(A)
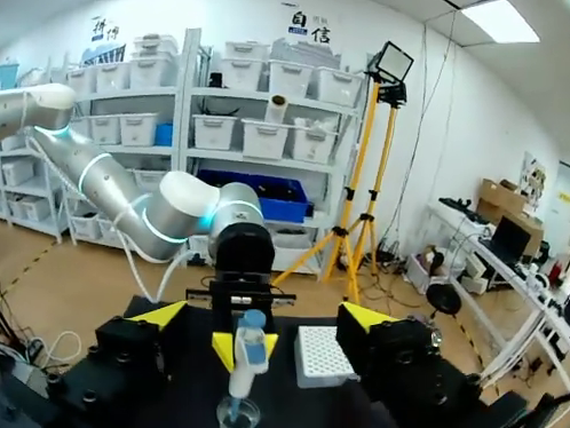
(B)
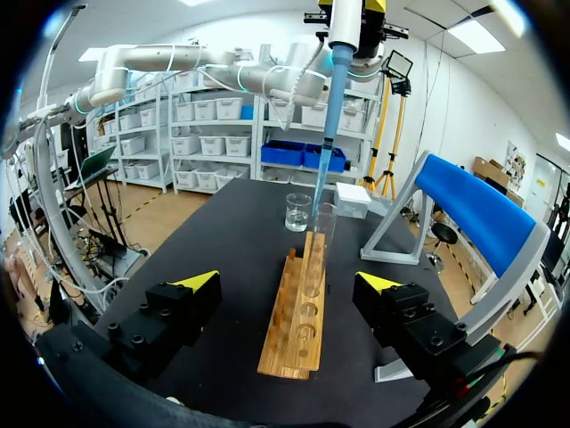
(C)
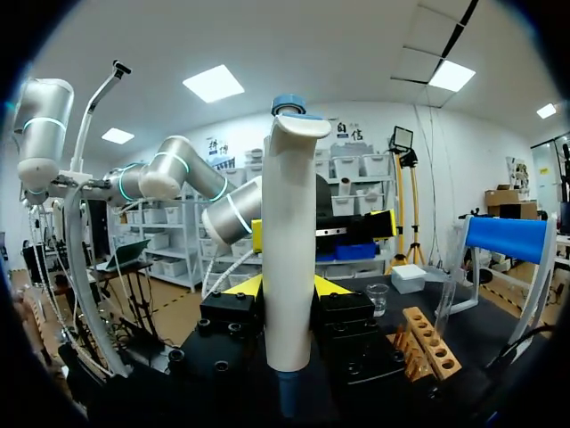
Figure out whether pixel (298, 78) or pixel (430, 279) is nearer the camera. pixel (430, 279)
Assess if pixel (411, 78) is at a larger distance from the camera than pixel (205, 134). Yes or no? No
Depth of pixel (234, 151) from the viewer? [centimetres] 269
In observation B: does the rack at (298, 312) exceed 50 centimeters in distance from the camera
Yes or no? No
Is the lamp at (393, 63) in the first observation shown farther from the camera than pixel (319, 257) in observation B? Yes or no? Yes
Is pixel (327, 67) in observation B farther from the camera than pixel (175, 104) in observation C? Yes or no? No
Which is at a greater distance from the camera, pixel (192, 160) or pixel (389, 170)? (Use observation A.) pixel (389, 170)
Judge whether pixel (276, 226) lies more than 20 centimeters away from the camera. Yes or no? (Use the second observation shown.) Yes
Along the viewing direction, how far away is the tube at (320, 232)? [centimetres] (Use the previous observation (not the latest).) 17
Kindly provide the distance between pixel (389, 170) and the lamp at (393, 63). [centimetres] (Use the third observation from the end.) 118
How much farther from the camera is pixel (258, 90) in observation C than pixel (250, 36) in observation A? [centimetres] 46
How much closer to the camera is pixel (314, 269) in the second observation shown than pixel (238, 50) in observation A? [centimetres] 112
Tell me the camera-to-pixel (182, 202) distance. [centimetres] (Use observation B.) 208
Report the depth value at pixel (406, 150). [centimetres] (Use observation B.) 205
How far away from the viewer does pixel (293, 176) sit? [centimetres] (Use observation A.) 215
